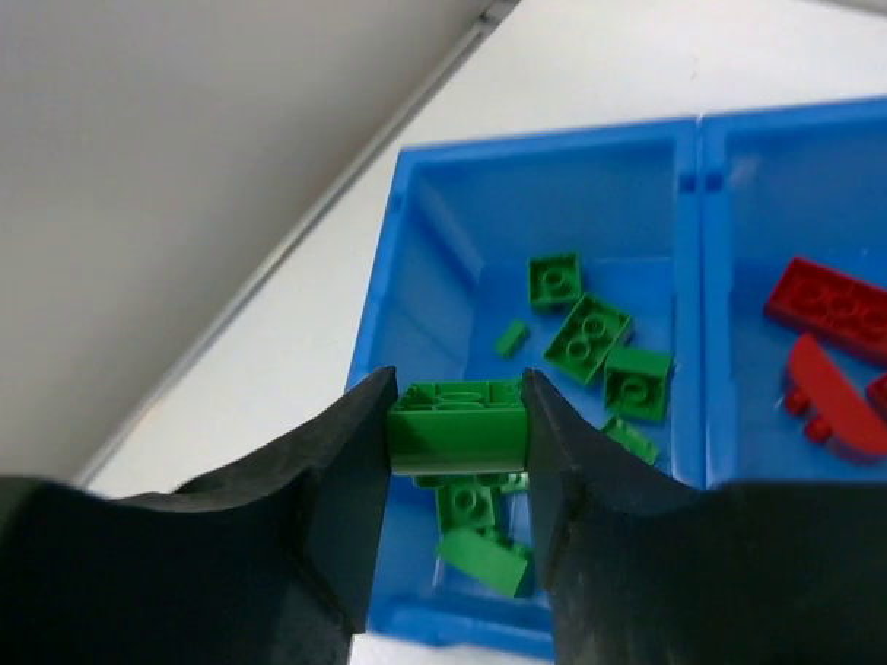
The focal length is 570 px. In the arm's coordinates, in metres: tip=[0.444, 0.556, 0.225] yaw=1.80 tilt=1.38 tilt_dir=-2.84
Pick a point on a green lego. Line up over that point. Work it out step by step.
Green lego: at (594, 325)
Where the gripper would land: (457, 384)
Offset right in the picture ≈ 0.016 m
Offset up in the picture ≈ 0.096 m
Picture right, in the arm's axes = (cos(yaw), sin(yaw)) = (cos(1.80), sin(1.80)) = (-0.227, 0.974)
Picture up, in the arm's axes = (-sin(yaw), cos(yaw)) = (-0.974, -0.227)
Move = offset right × picture right + offset up × picture up = 0.016 × (-0.227, 0.974) + 0.096 × (-0.974, -0.227) = (-0.097, -0.006) m
Target = tip + move = (0.444, 0.556) + (-0.097, -0.006) = (0.347, 0.550) m
Distance to move = √((-0.097)² + (-0.006)²) = 0.097 m
Lined up before moving (within 0.02 m)? 0.097 ≥ 0.02, so no
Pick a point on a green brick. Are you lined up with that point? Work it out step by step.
Green brick: at (458, 428)
Where the gripper would land: (457, 384)
Offset right in the picture ≈ 0.007 m
Offset up in the picture ≈ -0.016 m
Picture right, in the arm's axes = (cos(yaw), sin(yaw)) = (cos(1.80), sin(1.80)) = (-0.227, 0.974)
Picture up, in the arm's axes = (-sin(yaw), cos(yaw)) = (-0.974, -0.227)
Move = offset right × picture right + offset up × picture up = 0.007 × (-0.227, 0.974) + (-0.016) × (-0.974, -0.227) = (0.014, 0.010) m
Target = tip + move = (0.444, 0.556) + (0.014, 0.010) = (0.458, 0.566) m
Distance to move = √(0.014² + 0.010²) = 0.017 m
Lined up (within 0.02 m)? 0.017 < 0.02, so yes
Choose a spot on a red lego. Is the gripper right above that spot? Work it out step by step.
Red lego: at (851, 314)
Where the gripper would land: (457, 384)
Offset right in the picture ≈ 0.145 m
Offset up in the picture ≈ 0.083 m
Picture right, in the arm's axes = (cos(yaw), sin(yaw)) = (cos(1.80), sin(1.80)) = (-0.227, 0.974)
Picture up, in the arm's axes = (-sin(yaw), cos(yaw)) = (-0.974, -0.227)
Move = offset right × picture right + offset up × picture up = 0.145 × (-0.227, 0.974) + 0.083 × (-0.974, -0.227) = (-0.114, 0.122) m
Target = tip + move = (0.444, 0.556) + (-0.114, 0.122) = (0.330, 0.678) m
Distance to move = √((-0.114)² + 0.122²) = 0.167 m
Lined up (within 0.02 m)? 0.167 ≥ 0.02, so no
